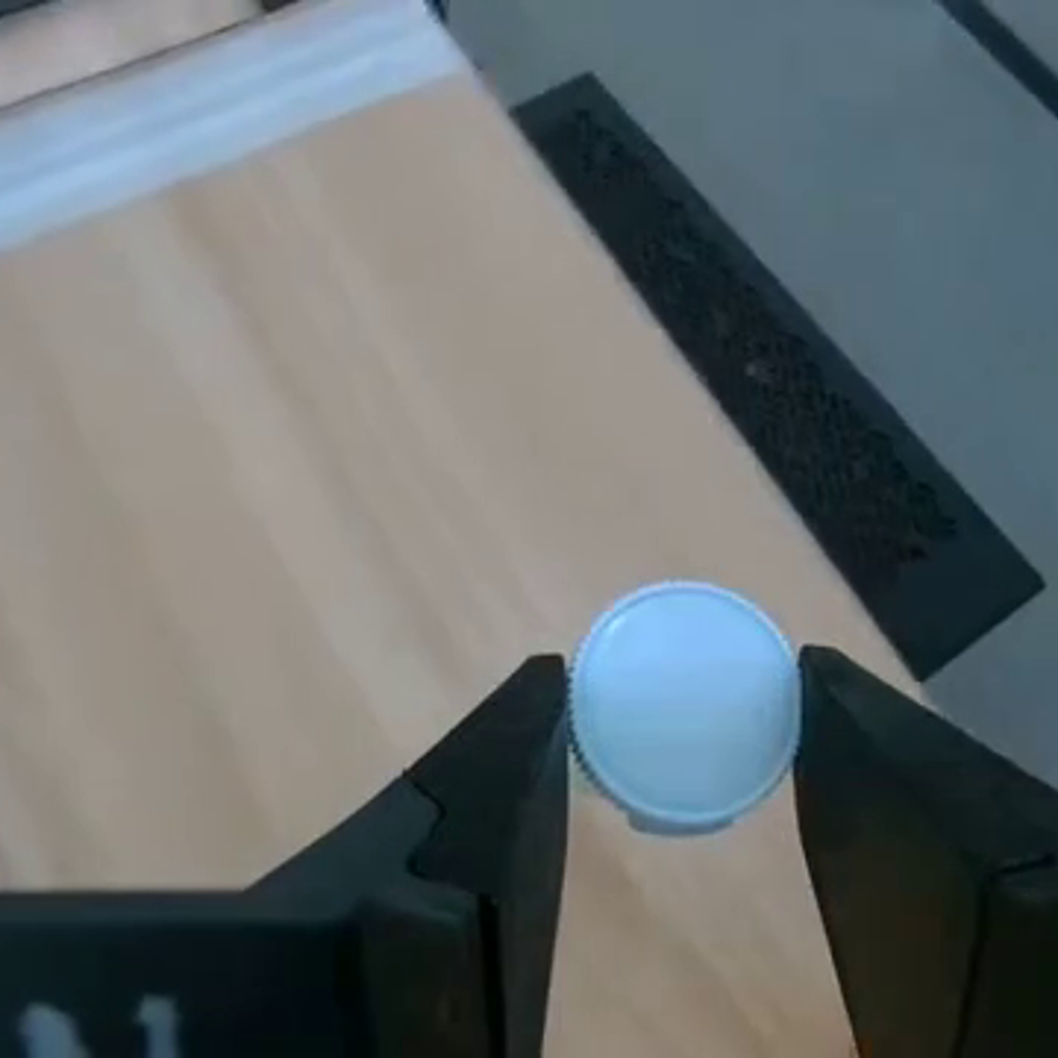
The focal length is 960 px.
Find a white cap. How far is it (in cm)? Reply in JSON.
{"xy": [680, 686], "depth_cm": 10.4}
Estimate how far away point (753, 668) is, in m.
0.104
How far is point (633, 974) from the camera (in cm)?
20.7
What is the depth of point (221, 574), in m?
0.234
